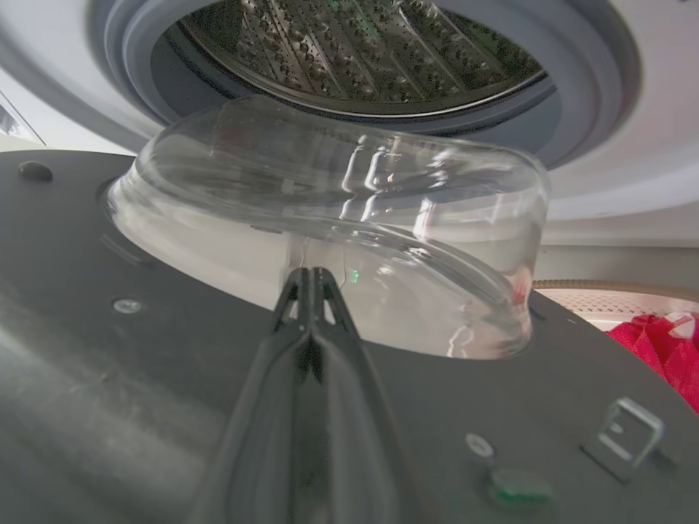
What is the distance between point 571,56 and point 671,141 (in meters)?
0.11

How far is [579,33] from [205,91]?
30.3cm

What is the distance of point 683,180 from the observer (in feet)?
0.83

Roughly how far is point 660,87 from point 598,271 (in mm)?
356

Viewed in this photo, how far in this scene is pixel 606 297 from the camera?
0.44 meters

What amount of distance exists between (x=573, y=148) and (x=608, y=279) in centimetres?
29.2

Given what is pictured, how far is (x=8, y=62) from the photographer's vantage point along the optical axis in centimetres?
19.4

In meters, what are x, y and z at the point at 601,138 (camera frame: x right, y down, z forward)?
(0.150, -0.074, 0.230)

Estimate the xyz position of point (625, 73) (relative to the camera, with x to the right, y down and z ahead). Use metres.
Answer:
(0.123, -0.084, 0.169)

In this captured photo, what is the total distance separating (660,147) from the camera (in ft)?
0.75

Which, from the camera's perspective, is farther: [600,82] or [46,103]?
[46,103]

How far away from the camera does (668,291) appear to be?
15.05 inches

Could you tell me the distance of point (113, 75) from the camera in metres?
0.21

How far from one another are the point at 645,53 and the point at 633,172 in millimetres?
133

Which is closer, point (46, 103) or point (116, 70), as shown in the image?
point (116, 70)

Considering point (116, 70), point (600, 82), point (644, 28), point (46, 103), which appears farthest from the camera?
point (46, 103)

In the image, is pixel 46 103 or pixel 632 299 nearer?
pixel 46 103

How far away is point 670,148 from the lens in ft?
0.74

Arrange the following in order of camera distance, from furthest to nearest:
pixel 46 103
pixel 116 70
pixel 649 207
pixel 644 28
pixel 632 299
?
pixel 632 299 > pixel 649 207 > pixel 46 103 > pixel 116 70 > pixel 644 28

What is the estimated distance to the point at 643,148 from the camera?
23.3cm

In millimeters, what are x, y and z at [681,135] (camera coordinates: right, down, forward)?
(182, -70, 211)

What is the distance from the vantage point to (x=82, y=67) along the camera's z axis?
0.20 meters

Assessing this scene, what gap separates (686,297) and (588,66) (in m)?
0.33
